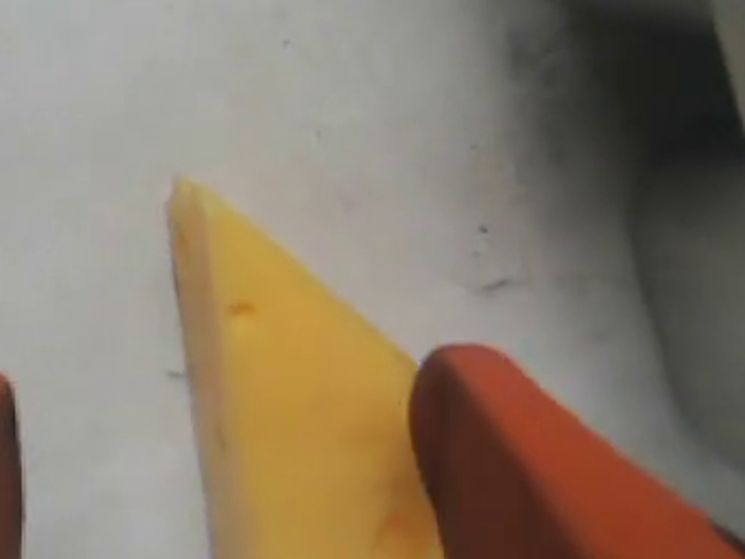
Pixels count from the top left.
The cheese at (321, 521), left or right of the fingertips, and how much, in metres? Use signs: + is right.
+0.012
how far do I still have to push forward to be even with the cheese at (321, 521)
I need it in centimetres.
1.5
